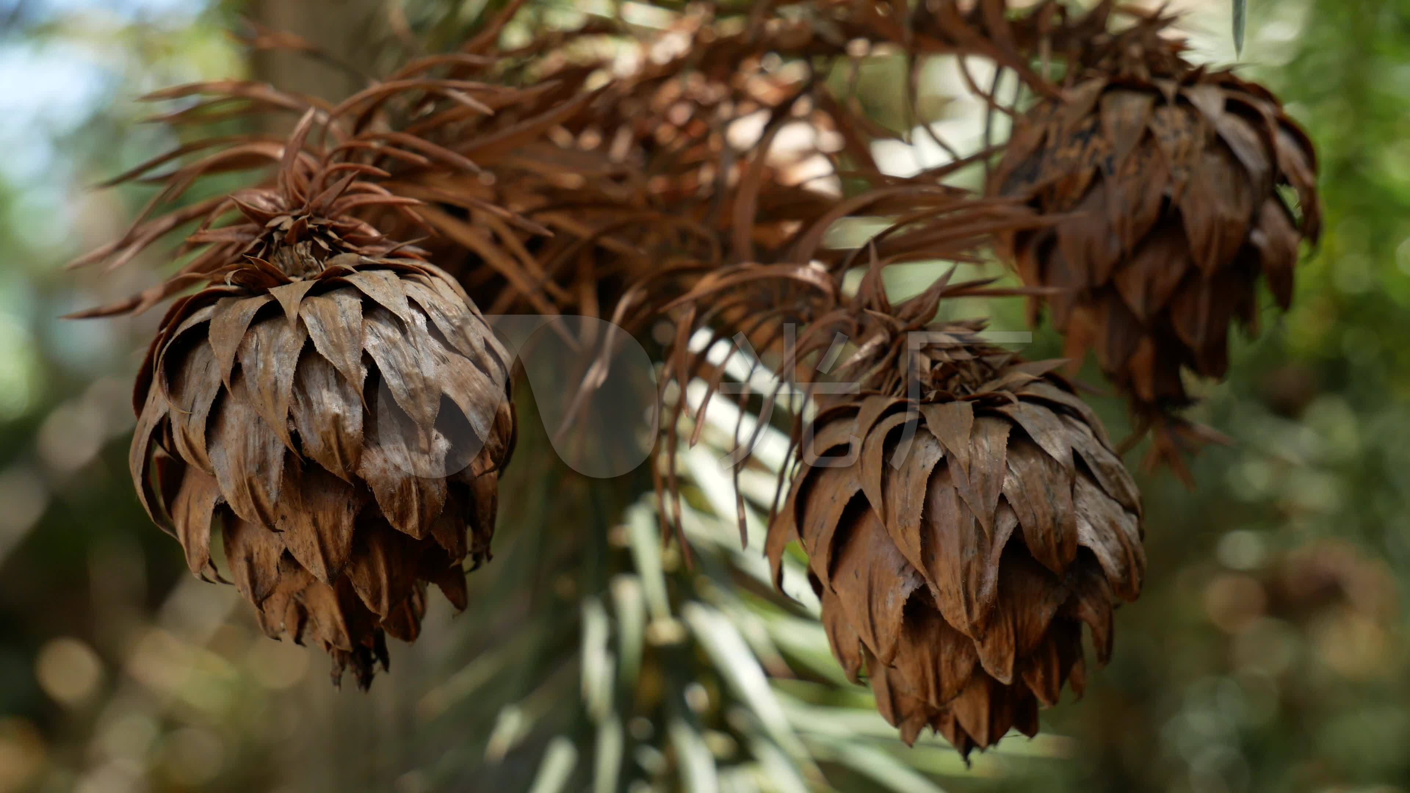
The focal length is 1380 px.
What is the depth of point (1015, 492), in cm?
11.7
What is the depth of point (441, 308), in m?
0.12
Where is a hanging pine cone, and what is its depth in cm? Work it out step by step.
Location: (325, 416)
Opposite edges: (299, 129), (367, 683)
Span in pixels = √((367 − 299)² + (683 − 129)²) = 558 px
True span ≈ 4.7 cm
Distance from the camera = focal length × true span ÷ span in pixels = 1380 × 4.7 ÷ 558 = 11.6 cm
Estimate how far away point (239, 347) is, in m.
0.11
